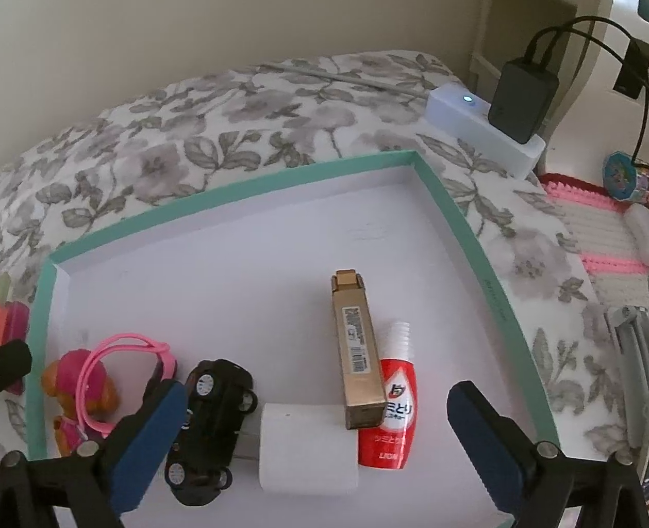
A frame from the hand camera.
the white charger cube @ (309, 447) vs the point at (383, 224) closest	the white charger cube @ (309, 447)
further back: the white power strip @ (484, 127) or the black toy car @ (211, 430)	the white power strip
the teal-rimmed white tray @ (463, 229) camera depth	17.3 centimeters
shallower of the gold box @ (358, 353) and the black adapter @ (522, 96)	the gold box
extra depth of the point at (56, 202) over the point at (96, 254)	5.7 centimeters
